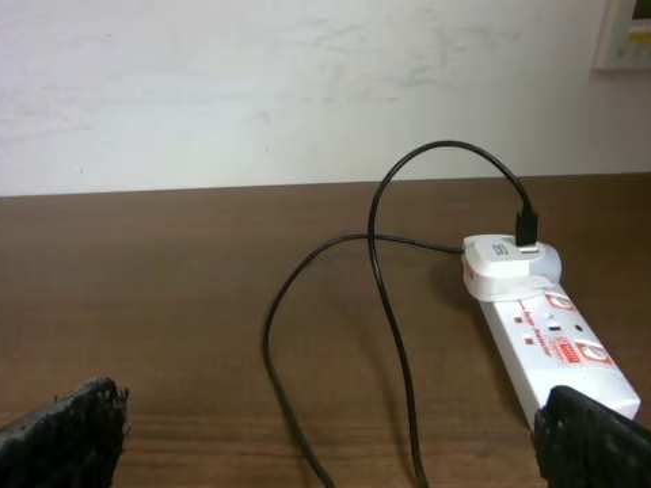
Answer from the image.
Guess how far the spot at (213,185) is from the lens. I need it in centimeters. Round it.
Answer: about 63 centimeters
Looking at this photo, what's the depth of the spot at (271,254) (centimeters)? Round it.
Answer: about 47 centimeters
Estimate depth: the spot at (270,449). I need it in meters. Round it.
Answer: about 0.27 meters
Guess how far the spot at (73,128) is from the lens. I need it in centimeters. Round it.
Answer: about 59 centimeters
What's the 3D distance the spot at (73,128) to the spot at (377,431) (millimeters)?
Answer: about 555 millimeters
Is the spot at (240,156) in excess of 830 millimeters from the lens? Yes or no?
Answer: no
